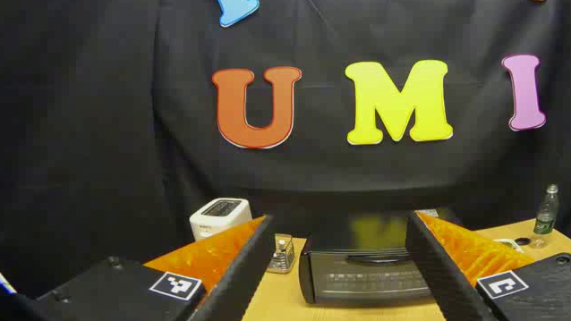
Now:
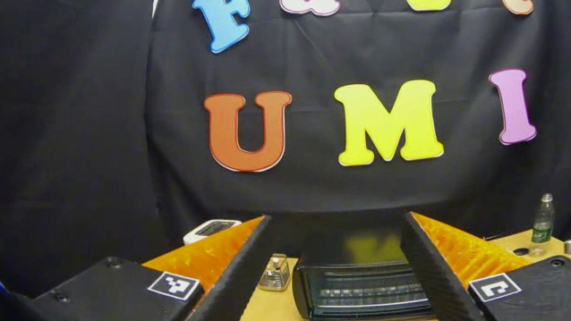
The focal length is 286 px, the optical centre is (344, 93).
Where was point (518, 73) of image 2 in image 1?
[531, 59]
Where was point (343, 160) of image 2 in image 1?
[351, 138]
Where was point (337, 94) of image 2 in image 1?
[348, 71]
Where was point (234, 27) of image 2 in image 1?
[244, 1]
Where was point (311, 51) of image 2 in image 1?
[323, 26]
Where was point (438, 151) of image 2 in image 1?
[447, 133]
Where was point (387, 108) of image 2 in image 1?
[398, 87]
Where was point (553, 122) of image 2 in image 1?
[562, 111]
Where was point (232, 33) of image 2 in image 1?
[241, 7]
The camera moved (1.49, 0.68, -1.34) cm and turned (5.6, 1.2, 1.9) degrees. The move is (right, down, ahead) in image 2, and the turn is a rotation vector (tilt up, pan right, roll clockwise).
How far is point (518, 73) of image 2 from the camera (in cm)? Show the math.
Match in image 1: (531, 59)
Lens distortion: too large to triangulate
Estimated depth ~ 86.3 cm
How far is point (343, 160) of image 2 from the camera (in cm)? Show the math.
Match in image 1: (351, 138)
Lens distortion: too large to triangulate
Estimated depth ~ 84.6 cm
